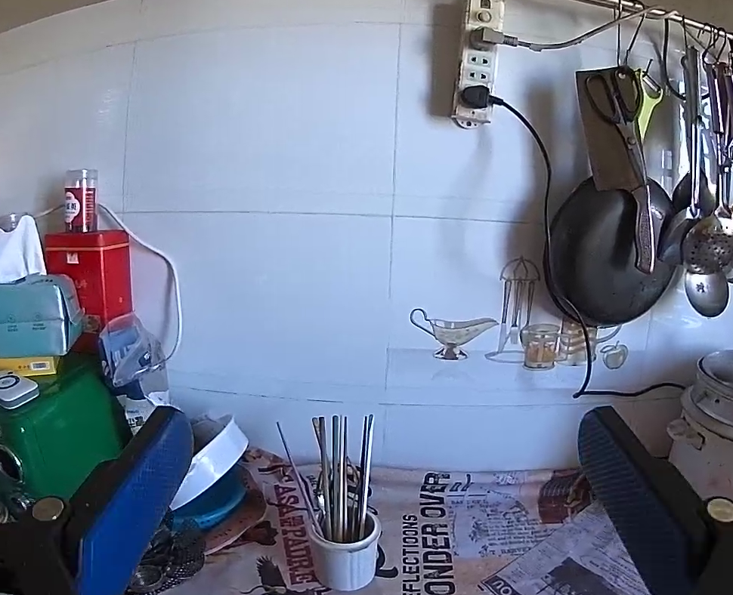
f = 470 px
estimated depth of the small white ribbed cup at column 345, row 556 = 20 in
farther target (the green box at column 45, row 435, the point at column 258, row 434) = the point at column 258, row 434
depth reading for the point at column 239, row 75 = 25 in
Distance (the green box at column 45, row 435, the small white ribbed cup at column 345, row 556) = 16 in
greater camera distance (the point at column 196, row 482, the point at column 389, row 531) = the point at column 389, row 531
